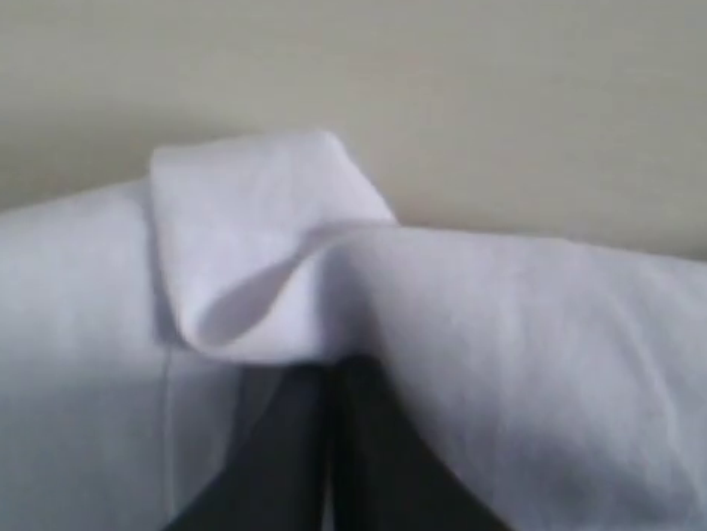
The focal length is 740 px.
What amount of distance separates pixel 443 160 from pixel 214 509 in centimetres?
7.1

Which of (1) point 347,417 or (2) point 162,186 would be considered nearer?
(1) point 347,417

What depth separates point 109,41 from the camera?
136 mm

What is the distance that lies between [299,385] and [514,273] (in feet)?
0.13

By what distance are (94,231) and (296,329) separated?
39mm

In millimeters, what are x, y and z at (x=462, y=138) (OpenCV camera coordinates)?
(18, -22, 125)

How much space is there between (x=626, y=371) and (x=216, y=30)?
90 millimetres

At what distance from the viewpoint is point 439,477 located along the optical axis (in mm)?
84

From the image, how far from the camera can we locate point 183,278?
121mm

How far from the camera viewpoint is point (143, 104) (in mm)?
134

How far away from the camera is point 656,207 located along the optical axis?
12.0cm

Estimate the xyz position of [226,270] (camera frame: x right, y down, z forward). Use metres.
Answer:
(-0.021, 0.001, 0.121)

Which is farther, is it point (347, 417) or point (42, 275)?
point (42, 275)

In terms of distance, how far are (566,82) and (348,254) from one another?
47 mm

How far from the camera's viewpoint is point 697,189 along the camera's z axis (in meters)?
0.12

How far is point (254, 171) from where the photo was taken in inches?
4.88

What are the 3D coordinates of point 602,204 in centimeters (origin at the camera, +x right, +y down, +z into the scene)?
(4.0, -1.0, 12.1)

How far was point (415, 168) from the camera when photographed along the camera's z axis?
0.413 feet

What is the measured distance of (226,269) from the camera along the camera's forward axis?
12.1cm

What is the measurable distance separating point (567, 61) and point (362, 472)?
77 mm
